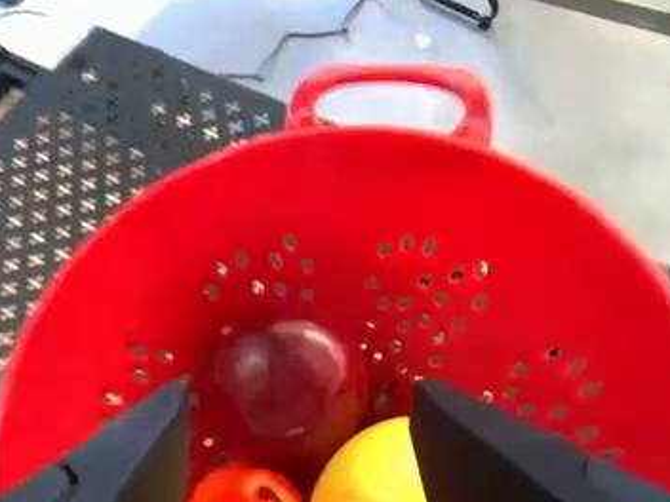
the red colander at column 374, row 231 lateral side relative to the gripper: right
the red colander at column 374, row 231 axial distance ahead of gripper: 3.0 inches
